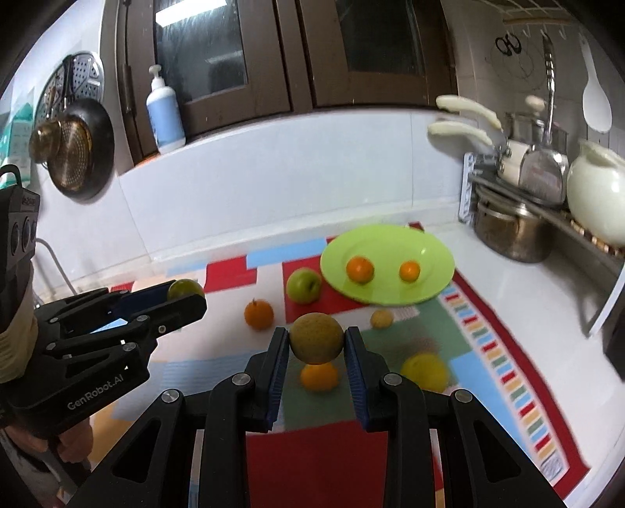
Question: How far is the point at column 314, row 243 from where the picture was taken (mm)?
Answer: 462 mm.

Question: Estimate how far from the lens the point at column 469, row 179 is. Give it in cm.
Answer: 41.2 cm.

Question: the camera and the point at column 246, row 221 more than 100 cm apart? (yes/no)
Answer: No.

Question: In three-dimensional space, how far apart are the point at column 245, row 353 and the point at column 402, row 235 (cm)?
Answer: 34.2 cm.

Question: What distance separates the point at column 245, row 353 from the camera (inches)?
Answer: 11.1 in.

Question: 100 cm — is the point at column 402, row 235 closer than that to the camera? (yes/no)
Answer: Yes.

